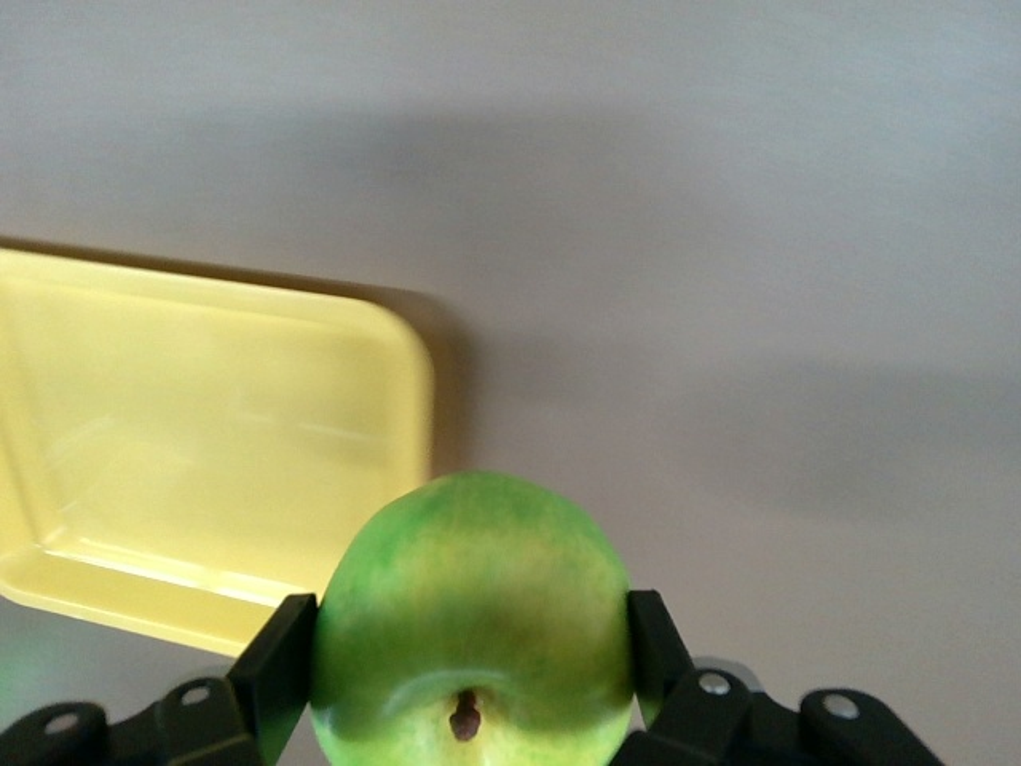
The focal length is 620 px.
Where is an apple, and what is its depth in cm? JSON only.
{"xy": [473, 642], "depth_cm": 12.6}
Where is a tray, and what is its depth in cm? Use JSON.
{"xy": [208, 431], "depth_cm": 36.9}
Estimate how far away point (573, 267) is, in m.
0.293
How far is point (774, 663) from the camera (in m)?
0.363
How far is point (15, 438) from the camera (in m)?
0.401
